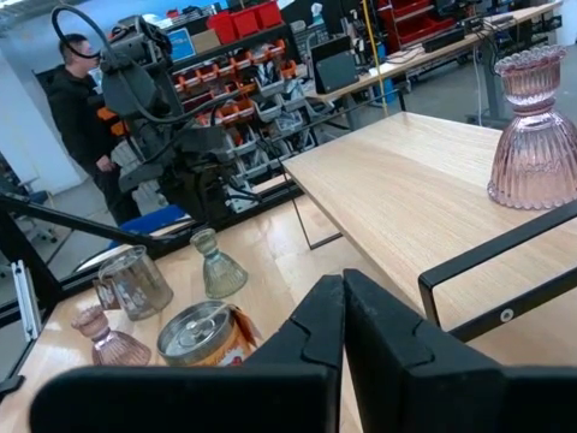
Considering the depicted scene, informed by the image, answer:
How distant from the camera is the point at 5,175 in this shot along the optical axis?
5.051 m

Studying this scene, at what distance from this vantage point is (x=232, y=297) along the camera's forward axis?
22.41 inches

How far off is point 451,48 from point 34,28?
4.957 metres

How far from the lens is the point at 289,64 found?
2337mm

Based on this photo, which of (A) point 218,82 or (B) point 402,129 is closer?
(B) point 402,129

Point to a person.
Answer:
[79, 102]

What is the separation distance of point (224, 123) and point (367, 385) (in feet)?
7.776

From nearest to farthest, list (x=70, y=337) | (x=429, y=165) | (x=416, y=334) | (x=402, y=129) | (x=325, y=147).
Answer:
(x=416, y=334), (x=429, y=165), (x=402, y=129), (x=325, y=147), (x=70, y=337)

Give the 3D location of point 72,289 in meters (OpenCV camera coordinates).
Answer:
(-0.439, 0.148, 0.798)

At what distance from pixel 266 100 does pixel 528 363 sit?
2.212m

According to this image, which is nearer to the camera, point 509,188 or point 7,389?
point 509,188

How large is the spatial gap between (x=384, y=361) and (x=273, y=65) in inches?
95.15

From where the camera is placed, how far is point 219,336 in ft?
1.184

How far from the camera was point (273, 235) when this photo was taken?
705 millimetres

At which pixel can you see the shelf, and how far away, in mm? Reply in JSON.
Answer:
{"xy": [421, 205], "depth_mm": 306}

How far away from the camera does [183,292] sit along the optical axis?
0.631 meters

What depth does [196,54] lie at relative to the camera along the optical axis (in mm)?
2210

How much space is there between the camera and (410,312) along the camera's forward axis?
7.5 cm

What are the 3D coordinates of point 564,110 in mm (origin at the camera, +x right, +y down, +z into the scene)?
(2039, -785, 2754)
